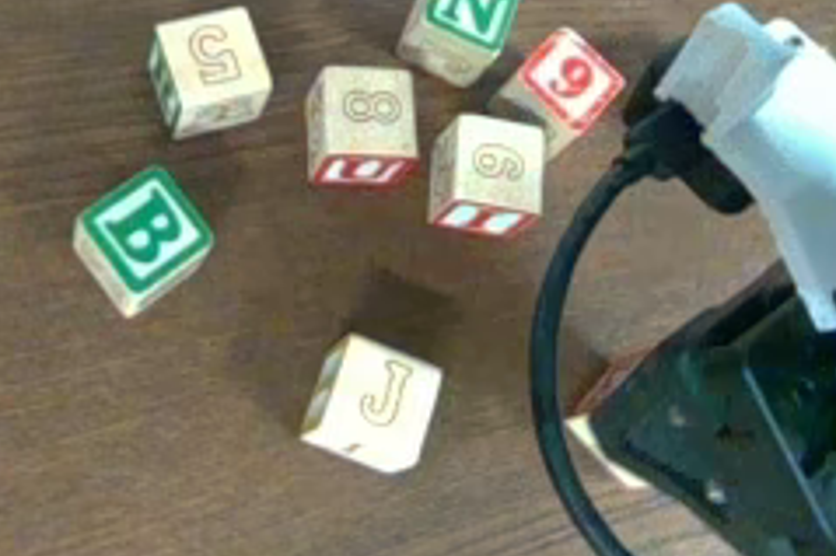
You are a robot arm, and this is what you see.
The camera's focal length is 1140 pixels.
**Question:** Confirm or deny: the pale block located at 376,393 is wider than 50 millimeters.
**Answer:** no

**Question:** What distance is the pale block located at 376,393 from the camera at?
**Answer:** ~13.1 inches

